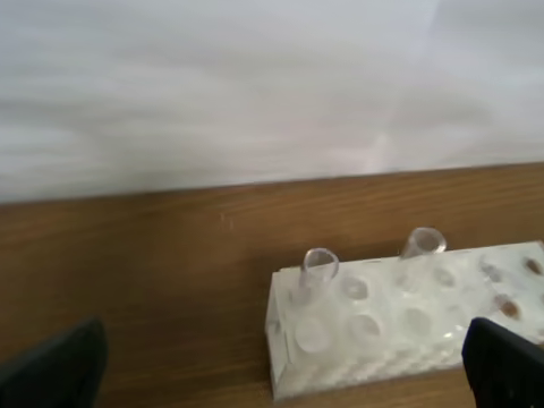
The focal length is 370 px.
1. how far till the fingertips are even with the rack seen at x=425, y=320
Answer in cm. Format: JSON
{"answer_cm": 8.4}
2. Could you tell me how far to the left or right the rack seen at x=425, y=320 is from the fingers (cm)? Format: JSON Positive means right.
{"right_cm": 7.6}
